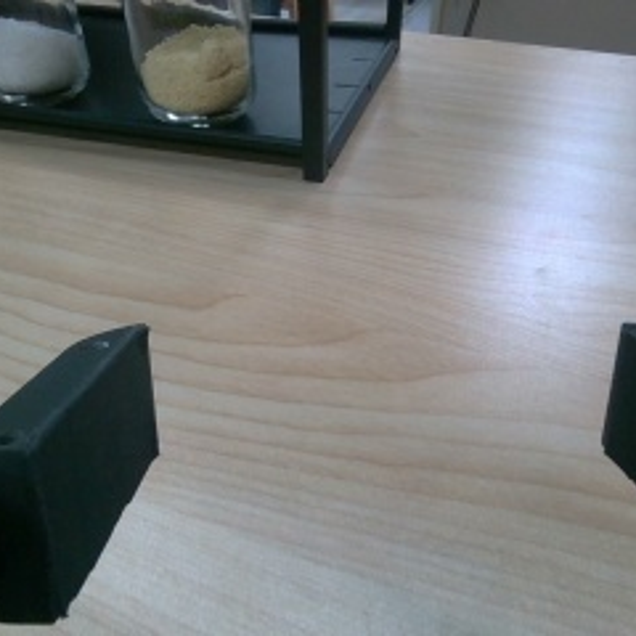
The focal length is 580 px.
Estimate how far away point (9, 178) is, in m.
0.283
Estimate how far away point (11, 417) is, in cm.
6.8
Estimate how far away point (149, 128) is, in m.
0.287
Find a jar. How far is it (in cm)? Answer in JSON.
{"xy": [186, 33], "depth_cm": 26.1}
